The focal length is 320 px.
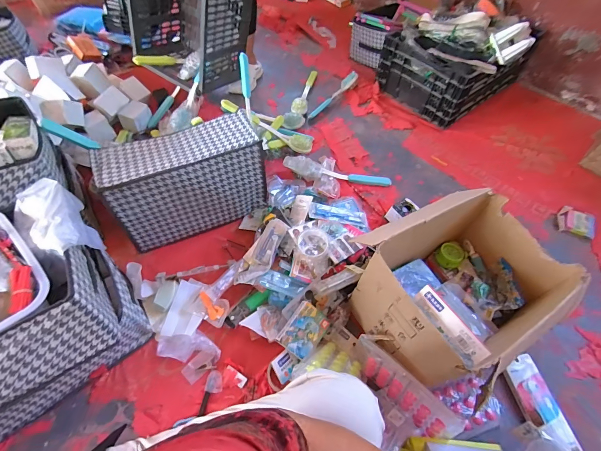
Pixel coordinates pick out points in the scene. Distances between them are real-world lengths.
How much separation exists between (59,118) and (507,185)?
1559 millimetres

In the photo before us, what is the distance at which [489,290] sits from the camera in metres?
0.788

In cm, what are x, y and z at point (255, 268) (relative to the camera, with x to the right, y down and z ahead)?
(-12.2, 11.7, 86.6)

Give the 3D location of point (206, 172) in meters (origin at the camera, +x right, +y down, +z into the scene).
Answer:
(-0.244, -0.137, 0.824)

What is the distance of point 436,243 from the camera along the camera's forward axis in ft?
2.852

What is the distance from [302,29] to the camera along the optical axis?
171.3cm

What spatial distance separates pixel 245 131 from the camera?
0.869 meters

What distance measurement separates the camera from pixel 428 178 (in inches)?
46.06

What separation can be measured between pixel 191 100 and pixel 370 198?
2.478 feet

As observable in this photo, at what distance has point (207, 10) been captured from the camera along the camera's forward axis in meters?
1.034

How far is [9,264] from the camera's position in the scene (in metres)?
0.559

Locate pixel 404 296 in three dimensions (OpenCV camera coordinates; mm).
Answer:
(197, 134, 600)

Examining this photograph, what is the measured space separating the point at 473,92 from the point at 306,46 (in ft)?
2.867

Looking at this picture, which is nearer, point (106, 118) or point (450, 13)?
point (106, 118)

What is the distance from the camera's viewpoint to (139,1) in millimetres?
1159

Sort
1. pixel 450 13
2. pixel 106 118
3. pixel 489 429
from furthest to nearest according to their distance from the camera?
pixel 450 13
pixel 106 118
pixel 489 429

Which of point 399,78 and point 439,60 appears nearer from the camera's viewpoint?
point 439,60

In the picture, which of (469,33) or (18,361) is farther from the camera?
(469,33)

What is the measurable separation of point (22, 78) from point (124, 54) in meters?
0.478

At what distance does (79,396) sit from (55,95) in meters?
1.006

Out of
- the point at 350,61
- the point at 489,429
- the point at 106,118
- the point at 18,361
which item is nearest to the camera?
the point at 18,361

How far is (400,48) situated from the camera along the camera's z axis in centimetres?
125.7

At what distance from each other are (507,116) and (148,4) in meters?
1.499
